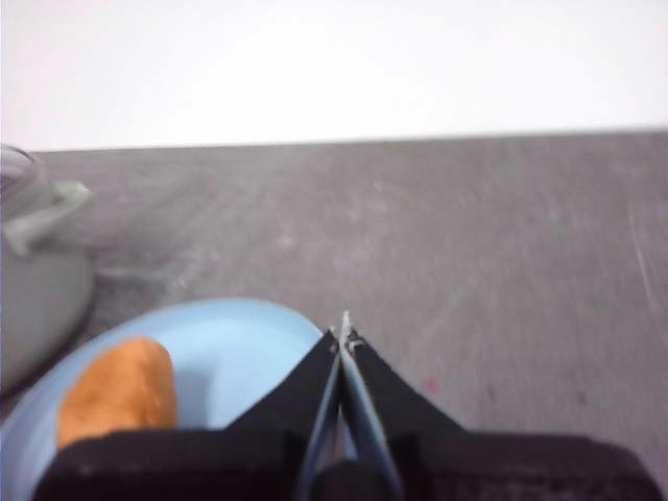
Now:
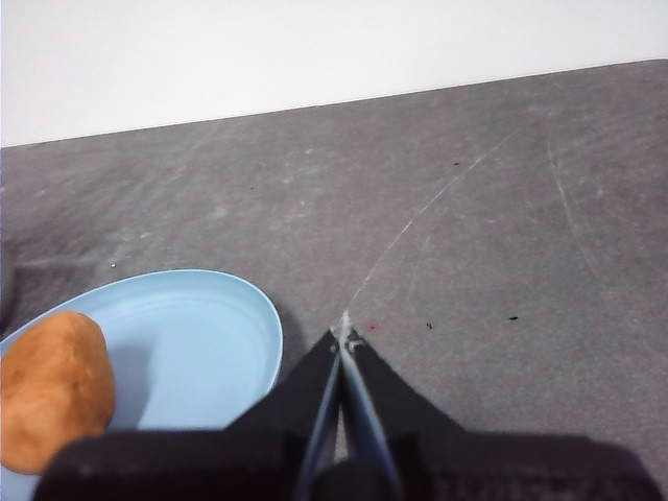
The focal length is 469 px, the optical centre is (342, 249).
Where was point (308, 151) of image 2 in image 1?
[377, 187]
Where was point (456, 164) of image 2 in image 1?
[529, 218]
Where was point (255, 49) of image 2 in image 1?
[335, 81]
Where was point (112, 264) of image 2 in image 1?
[182, 283]
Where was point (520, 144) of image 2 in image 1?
[599, 203]
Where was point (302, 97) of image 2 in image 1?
[375, 130]
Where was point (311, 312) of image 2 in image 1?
hidden
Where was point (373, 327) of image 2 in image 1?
[431, 384]
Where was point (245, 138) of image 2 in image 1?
[316, 166]
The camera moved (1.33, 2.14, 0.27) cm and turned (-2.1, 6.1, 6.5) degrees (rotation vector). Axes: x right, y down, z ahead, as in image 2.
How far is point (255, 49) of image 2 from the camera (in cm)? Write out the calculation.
Match in image 1: (335, 81)
Lens distortion: small
Without the rotation = (335, 81) rotated by (2.1, -6.1, -6.5) degrees = (264, 64)
Disparity in y = 64 − 49 = 15 px
Pixels from centre = 64 − 249 = -185 px
Depth = (focal length × move down − pixels from centre × move ahead) ÷ disparity = (469 × 2.14 − (-185) × 0.27) ÷ 15 = (1003.66 − (-49.95)) ÷ 15 = 1053.61 ÷ 15 = 70.2 cm
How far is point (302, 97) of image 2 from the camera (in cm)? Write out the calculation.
Match in image 1: (375, 130)
Lens distortion: small
Without the rotation = (375, 130) rotated by (2.1, -6.1, -6.5) degrees = (310, 111)
Disparity in y = 111 − 97 = 14 px
Pixels from centre = 111 − 249 = -138 px
Depth = (focal length × move down − pixels from centre × move ahead) ÷ disparity = (469 × 2.14 − (-138) × 0.27) ÷ 14 = (1003.66 − (-37.26)) ÷ 14 = 1040.92 ÷ 14 = 74.4 cm
